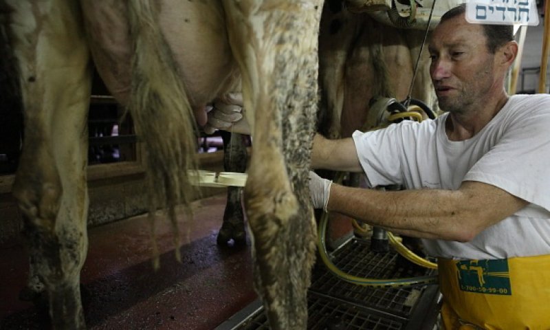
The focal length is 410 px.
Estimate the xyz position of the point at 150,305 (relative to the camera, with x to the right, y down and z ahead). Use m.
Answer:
(-0.64, 0.72, 2.11)

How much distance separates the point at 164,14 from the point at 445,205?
1.07 metres

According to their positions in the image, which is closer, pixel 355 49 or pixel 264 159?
pixel 264 159

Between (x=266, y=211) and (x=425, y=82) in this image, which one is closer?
(x=266, y=211)

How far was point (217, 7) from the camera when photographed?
4.07ft

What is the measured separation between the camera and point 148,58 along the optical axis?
115cm

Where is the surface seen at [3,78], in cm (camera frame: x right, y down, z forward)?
(-130, -42, 199)

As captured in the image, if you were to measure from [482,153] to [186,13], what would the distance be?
47.0 inches

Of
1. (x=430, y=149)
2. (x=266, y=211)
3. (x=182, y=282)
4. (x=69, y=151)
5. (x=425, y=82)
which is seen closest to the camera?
(x=266, y=211)

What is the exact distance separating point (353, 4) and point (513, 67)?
2.27m

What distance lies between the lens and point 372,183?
1959mm

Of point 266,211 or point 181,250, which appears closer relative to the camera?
point 266,211

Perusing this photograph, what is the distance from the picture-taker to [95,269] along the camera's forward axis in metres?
2.56

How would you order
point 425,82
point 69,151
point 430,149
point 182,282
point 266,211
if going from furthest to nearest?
point 425,82 → point 182,282 → point 430,149 → point 69,151 → point 266,211

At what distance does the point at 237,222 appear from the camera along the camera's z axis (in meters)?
3.11

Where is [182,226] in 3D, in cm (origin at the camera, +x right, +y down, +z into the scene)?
(-79, 53, 354)

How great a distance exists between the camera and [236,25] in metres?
1.19

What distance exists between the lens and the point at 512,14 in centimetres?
167

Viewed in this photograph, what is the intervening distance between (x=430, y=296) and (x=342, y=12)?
1.77m

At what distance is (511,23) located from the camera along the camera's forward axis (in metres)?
1.64

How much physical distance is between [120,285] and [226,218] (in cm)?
98

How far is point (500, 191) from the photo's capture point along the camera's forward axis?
1.33 m

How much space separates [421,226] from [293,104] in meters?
0.63
